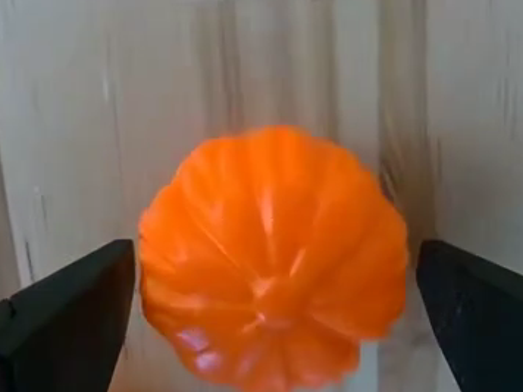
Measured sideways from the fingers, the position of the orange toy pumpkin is 0.005 m to the left.
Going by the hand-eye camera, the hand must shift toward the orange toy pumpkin up.
